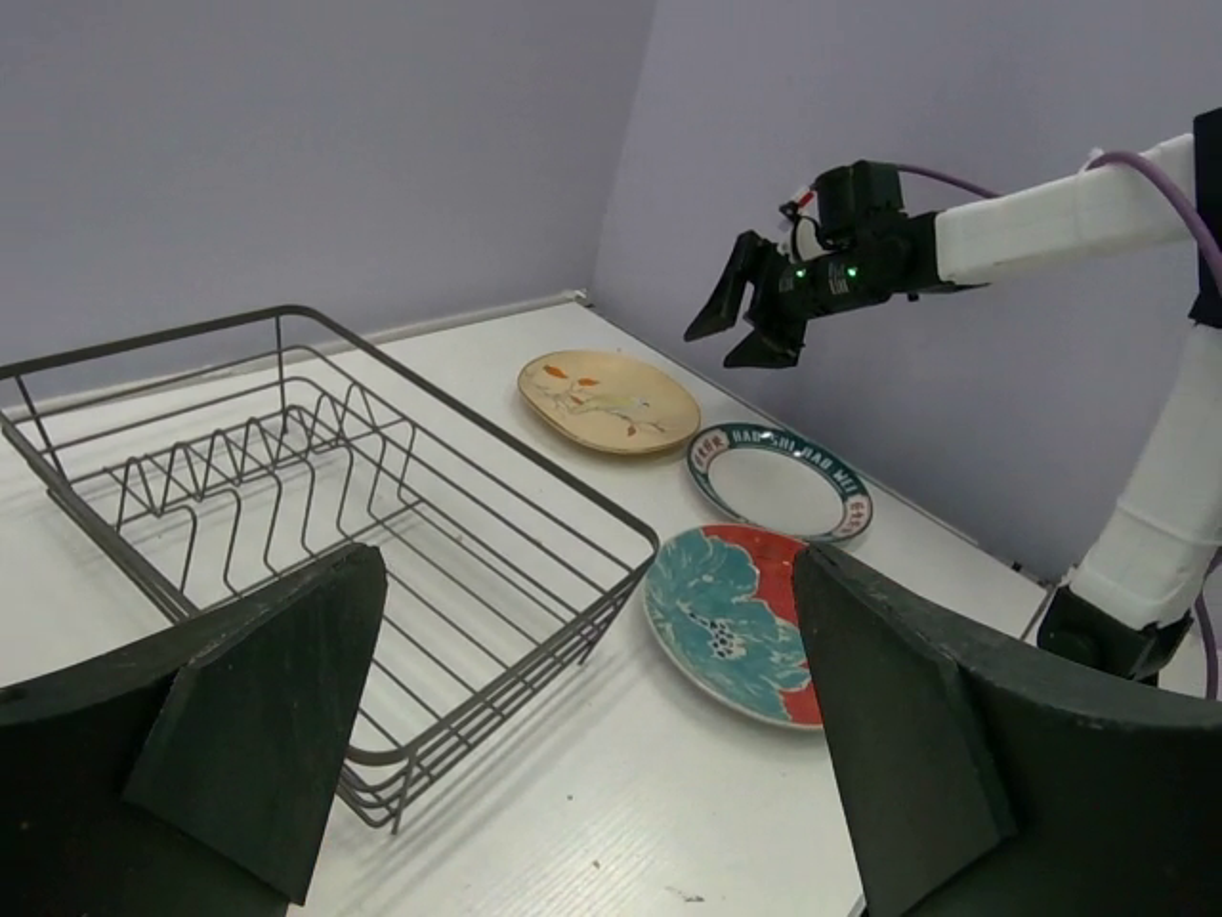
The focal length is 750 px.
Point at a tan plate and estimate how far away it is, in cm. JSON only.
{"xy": [613, 402], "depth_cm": 85.4}
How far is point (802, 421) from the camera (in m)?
0.956
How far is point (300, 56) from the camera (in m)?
0.649
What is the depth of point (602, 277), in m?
1.108
